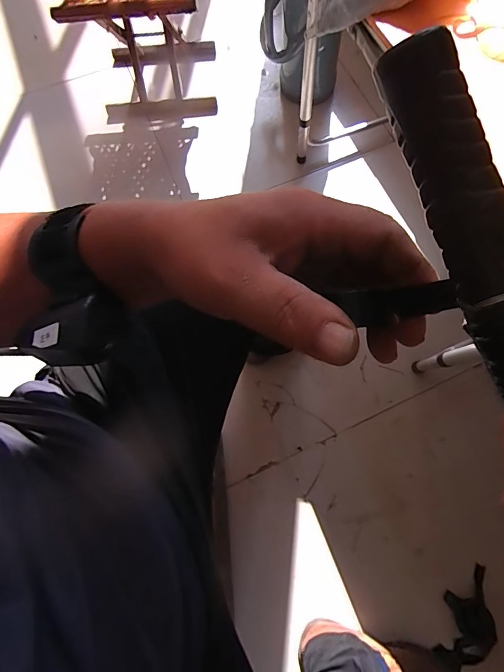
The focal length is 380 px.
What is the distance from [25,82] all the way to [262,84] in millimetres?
912

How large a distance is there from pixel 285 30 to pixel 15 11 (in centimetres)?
95.5

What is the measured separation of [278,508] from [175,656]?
0.530m

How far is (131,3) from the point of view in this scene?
2.456 feet

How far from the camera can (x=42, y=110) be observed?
1077mm

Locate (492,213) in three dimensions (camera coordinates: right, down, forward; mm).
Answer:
(86, -44, 125)

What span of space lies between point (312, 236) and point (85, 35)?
130.7 centimetres

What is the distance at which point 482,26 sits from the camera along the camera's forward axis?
0.371 m

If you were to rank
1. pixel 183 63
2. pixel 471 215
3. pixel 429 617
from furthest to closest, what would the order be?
pixel 183 63, pixel 429 617, pixel 471 215

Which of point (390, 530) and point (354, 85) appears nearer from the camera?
point (390, 530)

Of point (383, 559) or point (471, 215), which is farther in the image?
point (383, 559)

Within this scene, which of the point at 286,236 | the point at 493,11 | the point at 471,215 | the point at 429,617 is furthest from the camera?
the point at 429,617

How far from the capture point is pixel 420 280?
0.172m

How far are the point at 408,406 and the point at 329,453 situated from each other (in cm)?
19.3

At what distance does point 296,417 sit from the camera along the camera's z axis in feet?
2.739

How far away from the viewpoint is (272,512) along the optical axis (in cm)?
80.1

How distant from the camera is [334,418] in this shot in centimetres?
82.8

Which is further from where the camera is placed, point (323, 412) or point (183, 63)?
point (183, 63)

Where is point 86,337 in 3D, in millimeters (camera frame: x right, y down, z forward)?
(-88, -3, 217)

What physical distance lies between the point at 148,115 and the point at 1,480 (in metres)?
1.076

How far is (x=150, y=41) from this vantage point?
1.049m

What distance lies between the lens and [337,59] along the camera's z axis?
2.994ft

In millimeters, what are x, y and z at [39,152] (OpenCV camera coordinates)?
(-632, -561, 1102)
